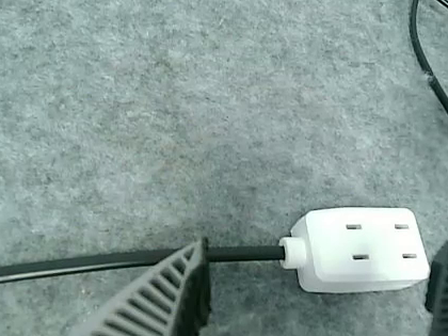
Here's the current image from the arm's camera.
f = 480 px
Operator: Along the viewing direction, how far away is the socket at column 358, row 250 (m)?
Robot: 0.174 meters
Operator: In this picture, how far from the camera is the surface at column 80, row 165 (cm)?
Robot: 18.5 centimeters
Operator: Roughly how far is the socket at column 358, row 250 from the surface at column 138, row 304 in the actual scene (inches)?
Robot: 4.1 inches
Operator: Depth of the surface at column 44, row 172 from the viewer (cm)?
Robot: 18.1 centimeters
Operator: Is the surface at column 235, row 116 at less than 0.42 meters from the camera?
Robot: yes
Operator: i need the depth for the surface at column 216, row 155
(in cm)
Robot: 20.1 centimeters
